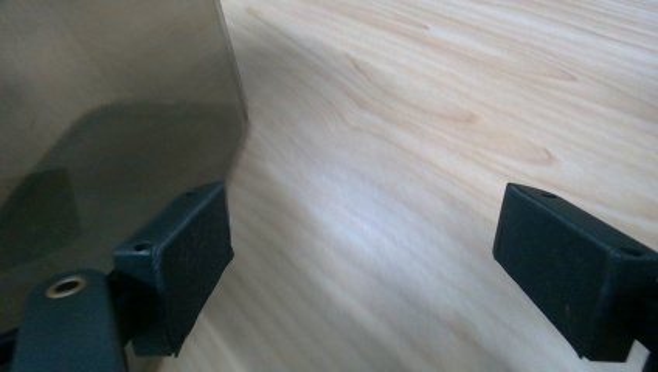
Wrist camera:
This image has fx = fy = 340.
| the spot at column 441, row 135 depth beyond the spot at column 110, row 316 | 124 mm. |
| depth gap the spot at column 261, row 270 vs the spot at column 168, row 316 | 81 mm. |
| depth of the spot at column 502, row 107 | 184 mm. |
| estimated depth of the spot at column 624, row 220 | 138 mm. |
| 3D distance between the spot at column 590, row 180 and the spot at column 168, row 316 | 175 mm. |
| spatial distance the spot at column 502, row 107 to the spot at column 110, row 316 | 195 mm. |
